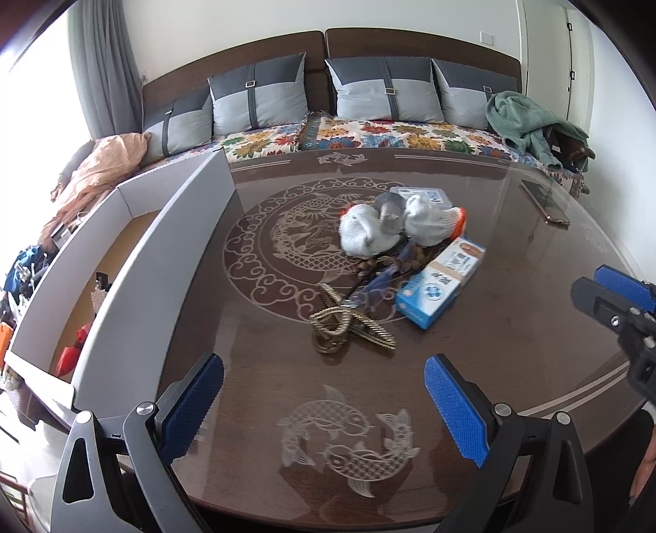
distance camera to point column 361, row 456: 0.169 m
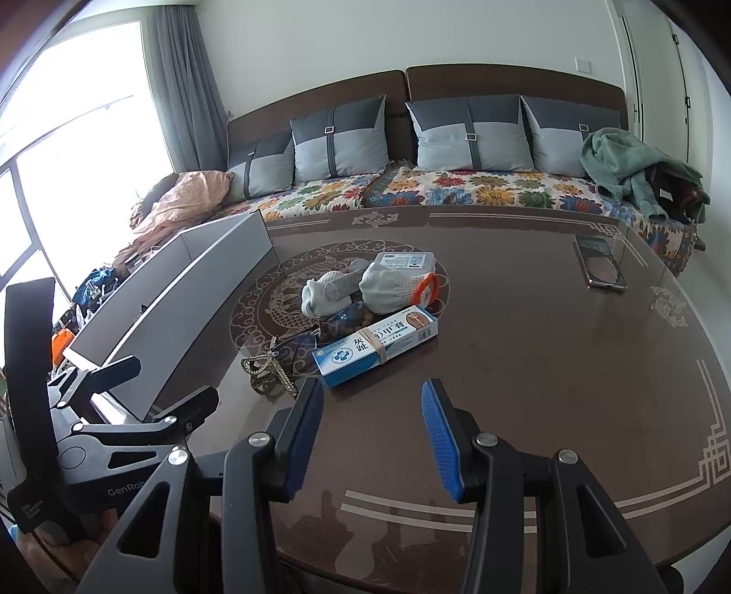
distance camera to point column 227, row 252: 0.496 m
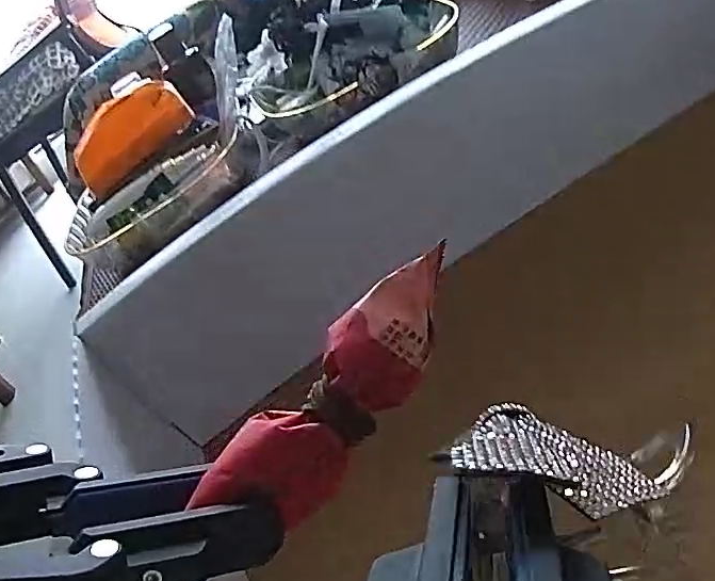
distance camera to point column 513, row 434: 0.124 m
